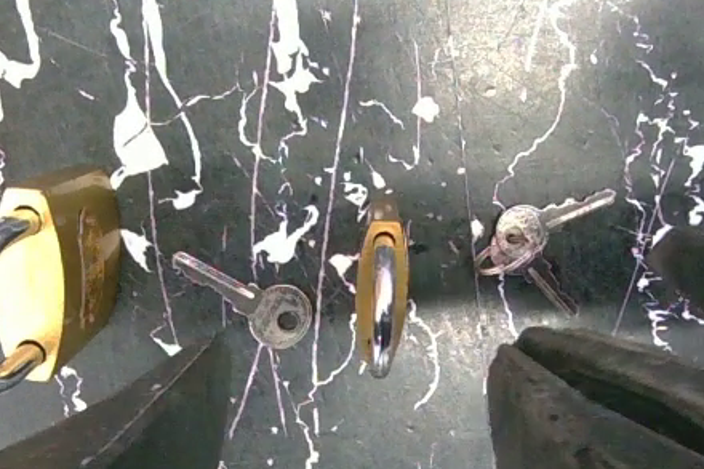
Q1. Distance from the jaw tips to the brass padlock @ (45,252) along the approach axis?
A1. It's 2.2 cm.

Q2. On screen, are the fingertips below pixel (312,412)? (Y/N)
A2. N.

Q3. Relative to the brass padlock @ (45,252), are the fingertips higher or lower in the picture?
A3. The fingertips are lower in the picture.

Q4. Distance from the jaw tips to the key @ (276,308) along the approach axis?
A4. It's 3.8 cm.

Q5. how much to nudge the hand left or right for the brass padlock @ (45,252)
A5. Maybe 7.1 cm to the left.

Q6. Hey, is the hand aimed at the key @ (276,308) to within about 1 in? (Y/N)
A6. N

